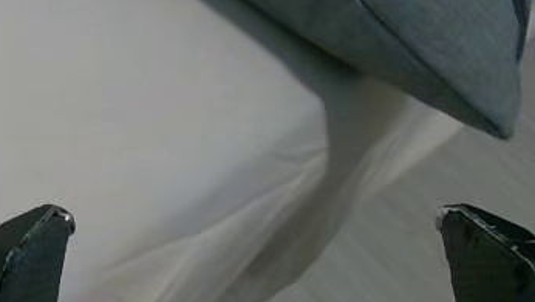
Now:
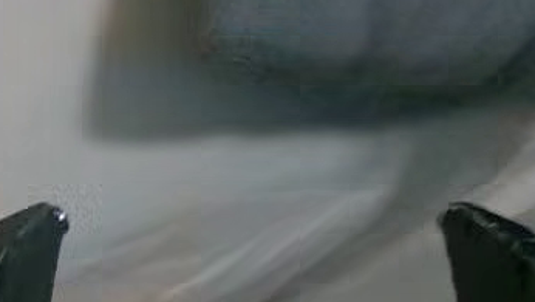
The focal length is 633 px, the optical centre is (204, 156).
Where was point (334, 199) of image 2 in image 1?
[172, 246]
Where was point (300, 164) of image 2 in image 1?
[121, 236]
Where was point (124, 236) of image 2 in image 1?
out of view
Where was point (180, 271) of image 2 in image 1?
out of view
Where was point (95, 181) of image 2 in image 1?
out of view
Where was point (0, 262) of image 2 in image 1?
on the gripper
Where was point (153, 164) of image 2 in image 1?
out of view
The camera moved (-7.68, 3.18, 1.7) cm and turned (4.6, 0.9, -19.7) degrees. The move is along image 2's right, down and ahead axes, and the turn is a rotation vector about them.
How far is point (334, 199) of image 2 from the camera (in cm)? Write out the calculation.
In image 1: (172, 246)
Lens distortion: small
Without the rotation = (172, 246) rotated by (-4.6, -0.9, 19.7) degrees = (124, 280)
Shift in x = 124 - 334 = -210 px
Pixels from centre = 124 - 204 = -80 px
Depth = (focal length * move right - pixels from centre * move ahead) / shift = (633 * (-7.68) - (-80) * 1.7) / (-210) = (-4861.44 - (-136)) / (-210) = -4725.44 / (-210) = 22.5 cm
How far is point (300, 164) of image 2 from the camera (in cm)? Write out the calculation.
In image 1: (121, 236)
Lens distortion: small
Without the rotation = (121, 236) rotated by (-4.6, -0.9, 19.7) degrees = (79, 252)
Shift in x = 79 - 300 = -221 px
Pixels from centre = 79 - 204 = -125 px
Depth = (focal length * move right - pixels from centre * move ahead) / shift = (633 * (-7.68) - (-125) * 1.7) / (-221) = (-4861.44 - (-212.5)) / (-221) = -4648.94 / (-221) = 21.0 cm
